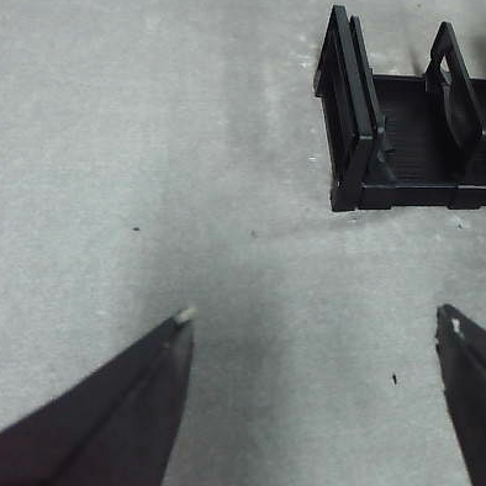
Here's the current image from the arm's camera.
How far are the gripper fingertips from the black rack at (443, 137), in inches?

13 in

